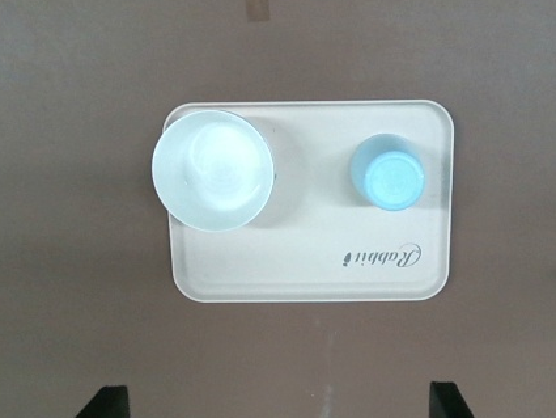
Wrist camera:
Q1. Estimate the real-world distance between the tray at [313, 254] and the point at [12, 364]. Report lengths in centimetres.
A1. about 38.4 cm

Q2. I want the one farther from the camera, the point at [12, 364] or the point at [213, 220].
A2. the point at [12, 364]

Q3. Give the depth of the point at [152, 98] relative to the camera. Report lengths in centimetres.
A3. about 54.4 cm

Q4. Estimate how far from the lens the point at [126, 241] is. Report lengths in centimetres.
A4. about 58.0 cm

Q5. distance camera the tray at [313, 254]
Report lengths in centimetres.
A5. about 56.4 cm

